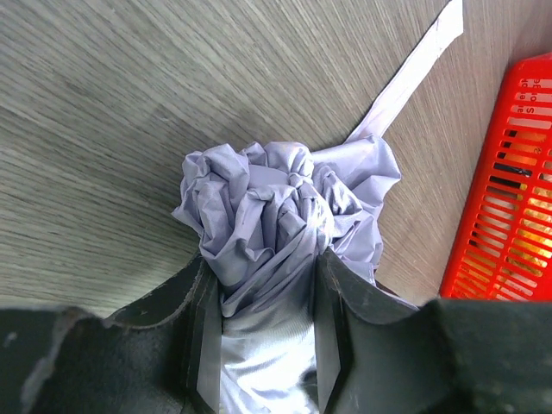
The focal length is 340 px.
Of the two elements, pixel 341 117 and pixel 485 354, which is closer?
pixel 485 354

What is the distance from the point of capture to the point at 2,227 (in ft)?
0.322

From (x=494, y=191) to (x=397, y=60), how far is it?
0.308 m

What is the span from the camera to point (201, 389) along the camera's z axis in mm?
91

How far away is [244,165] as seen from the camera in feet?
0.415

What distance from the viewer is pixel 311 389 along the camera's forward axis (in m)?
0.162

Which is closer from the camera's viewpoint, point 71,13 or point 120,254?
point 71,13

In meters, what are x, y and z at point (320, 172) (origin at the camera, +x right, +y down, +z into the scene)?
(0.022, -0.018, 0.169)

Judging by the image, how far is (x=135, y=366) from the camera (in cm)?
5.2

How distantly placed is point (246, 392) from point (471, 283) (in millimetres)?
461

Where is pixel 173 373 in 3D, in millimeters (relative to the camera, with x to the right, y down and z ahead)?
(-21, 33, 67)

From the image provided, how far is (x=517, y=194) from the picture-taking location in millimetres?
416

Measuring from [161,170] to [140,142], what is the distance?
14 mm

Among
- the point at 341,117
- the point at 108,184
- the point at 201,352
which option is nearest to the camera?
the point at 201,352

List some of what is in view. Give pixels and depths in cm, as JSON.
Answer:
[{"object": "bunched fabric", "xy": [267, 207], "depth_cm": 12.2}]

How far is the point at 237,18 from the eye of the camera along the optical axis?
5.04 inches

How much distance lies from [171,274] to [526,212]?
17.47 inches

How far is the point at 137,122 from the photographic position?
11.5 cm
